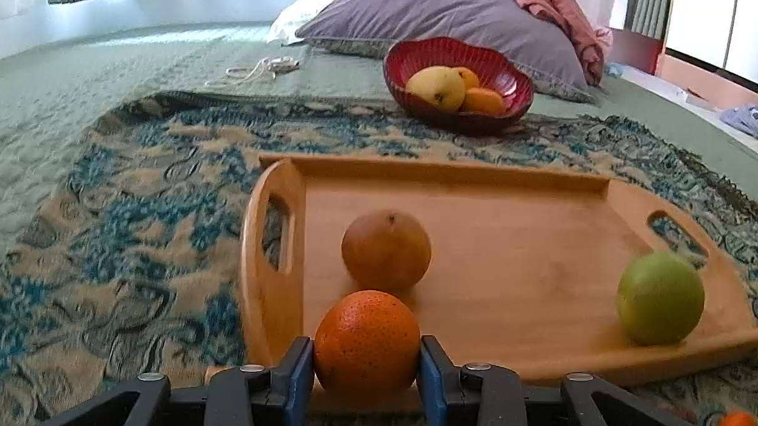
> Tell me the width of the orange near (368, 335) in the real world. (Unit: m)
0.031 m
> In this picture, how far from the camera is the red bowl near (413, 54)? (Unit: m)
0.667 m
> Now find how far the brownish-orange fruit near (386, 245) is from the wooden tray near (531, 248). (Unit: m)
0.142 m
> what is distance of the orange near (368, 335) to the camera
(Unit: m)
0.131 m
